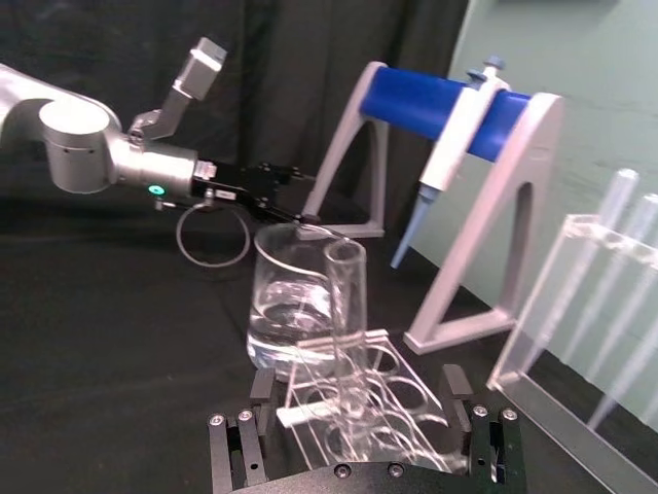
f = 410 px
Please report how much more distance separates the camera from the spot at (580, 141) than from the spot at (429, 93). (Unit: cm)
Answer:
24.4 cm.
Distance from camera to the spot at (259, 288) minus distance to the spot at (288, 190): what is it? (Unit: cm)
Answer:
-51.1 cm.
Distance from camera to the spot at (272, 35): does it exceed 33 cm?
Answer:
Yep.
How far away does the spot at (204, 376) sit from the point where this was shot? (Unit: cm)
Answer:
35.4 cm.
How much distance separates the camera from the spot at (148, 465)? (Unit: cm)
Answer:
27.6 cm.
